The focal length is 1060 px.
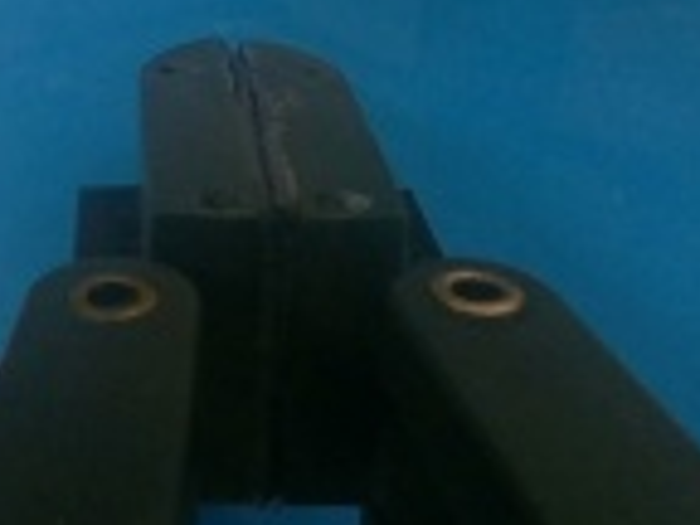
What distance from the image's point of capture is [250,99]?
9.8 centimetres

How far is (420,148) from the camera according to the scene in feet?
0.400

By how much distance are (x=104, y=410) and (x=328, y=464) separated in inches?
1.03

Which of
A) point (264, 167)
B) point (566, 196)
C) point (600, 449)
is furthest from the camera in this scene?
point (566, 196)

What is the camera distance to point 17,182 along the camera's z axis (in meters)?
0.117

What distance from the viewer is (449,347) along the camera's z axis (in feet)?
0.233

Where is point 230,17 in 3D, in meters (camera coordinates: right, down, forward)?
(-0.015, -0.031, 0.129)

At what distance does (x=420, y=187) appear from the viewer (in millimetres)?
120

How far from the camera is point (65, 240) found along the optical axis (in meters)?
0.114

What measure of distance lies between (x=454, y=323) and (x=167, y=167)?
2.7 centimetres

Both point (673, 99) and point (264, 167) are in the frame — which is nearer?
point (264, 167)

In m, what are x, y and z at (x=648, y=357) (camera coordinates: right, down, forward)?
(0.029, 0.009, 0.113)

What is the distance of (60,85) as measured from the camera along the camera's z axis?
0.123 meters

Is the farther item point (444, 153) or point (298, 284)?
point (444, 153)

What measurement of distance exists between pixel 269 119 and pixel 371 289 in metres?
0.021

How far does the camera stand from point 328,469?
0.277ft

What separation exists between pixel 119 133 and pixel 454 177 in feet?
0.125

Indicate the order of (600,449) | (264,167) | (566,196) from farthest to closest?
(566,196)
(264,167)
(600,449)

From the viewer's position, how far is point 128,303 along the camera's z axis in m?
0.074

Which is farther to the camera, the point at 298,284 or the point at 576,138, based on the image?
the point at 576,138

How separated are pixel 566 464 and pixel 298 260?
0.027 m

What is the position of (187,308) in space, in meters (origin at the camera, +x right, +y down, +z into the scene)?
(-0.011, 0.003, 0.072)

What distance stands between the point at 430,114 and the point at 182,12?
33 mm
